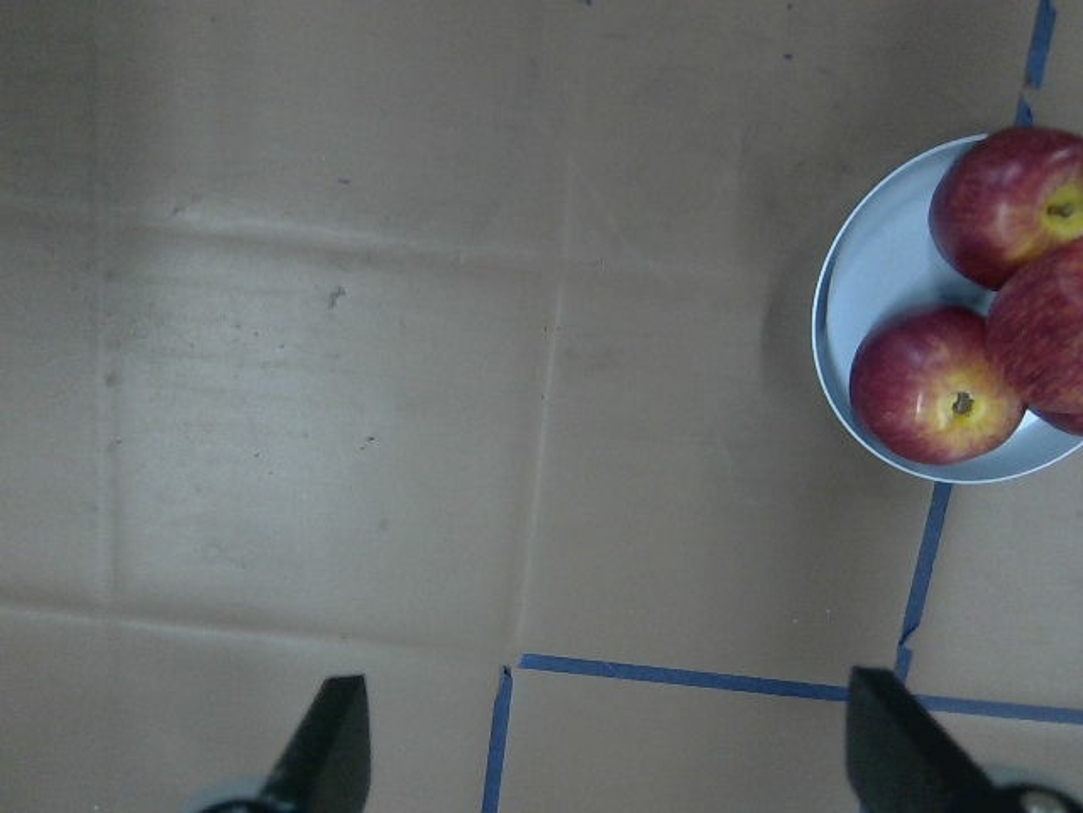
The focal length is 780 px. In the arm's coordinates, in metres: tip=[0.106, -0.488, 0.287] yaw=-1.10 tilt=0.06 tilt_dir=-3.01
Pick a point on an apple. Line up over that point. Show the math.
Apple: pixel (931, 397)
Going straight down, the gripper lands at: (578, 431)
Offset right in the image ≈ 0.164 m
Offset up in the image ≈ 0.027 m
Image right, in the arm's axes = (cos(yaw), sin(yaw)) = (cos(-1.10), sin(-1.10)) = (0.454, -0.891)
Image up, in the arm's axes = (-sin(yaw), cos(yaw)) = (0.891, 0.454)
Move = offset right × image right + offset up × image up = 0.164 × (0.454, -0.891) + 0.027 × (0.891, 0.454) = (0.099, -0.134) m
Goal = tip + move = (0.106, -0.488) + (0.099, -0.134) = (0.205, -0.622) m
Length of the move = √(0.099² + (-0.134)²) = 0.167 m
Lined up already (within 0.02 m)? 0.167 ≥ 0.02, so no
